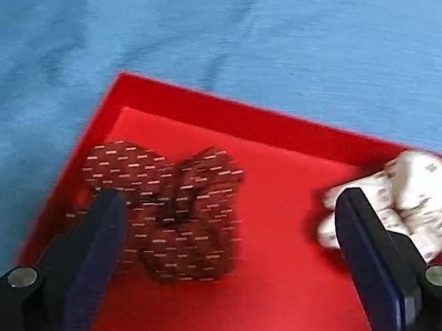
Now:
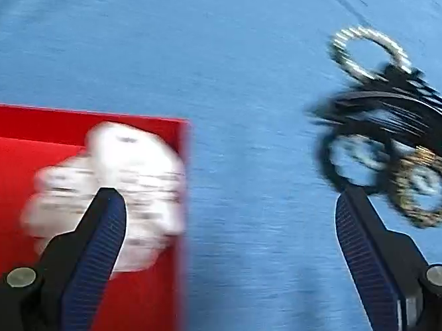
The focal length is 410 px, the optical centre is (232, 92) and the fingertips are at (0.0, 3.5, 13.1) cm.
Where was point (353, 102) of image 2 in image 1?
out of view
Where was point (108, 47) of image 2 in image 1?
[354, 77]
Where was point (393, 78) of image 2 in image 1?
out of view
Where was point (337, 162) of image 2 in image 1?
out of view
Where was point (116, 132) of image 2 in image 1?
[423, 159]
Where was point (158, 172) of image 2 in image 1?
out of view
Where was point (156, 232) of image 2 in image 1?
out of view
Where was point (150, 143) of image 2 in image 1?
out of view
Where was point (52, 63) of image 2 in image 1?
[302, 82]
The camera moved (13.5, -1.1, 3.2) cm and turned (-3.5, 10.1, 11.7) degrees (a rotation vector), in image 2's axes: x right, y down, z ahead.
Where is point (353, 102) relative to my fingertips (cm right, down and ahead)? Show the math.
Same point in image 1: out of view, so can't triangulate
Estimated depth ≈ 27.2 cm
Right of the camera ≈ 8.3 cm
Down from the camera ≈ 0.7 cm
Offset = (right, down, depth) - fingertips = (8.3, 0.7, 27.2) - (0.0, 3.5, 13.1) = (8.3, -2.8, 14.1) cm
Would the fingertips close on that exact spot? no
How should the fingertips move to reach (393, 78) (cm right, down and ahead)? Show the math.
Same point in image 1: out of view, so can't triangulate
Estimated depth ≈ 27.7 cm
Right of the camera ≈ 11.5 cm
Down from the camera ≈ -1.0 cm
Offset = (right, down, depth) - fingertips = (11.5, -1.0, 27.7) - (0.0, 3.5, 13.1) = (11.5, -4.5, 14.6) cm
Would the fingertips close on that exact spot? no
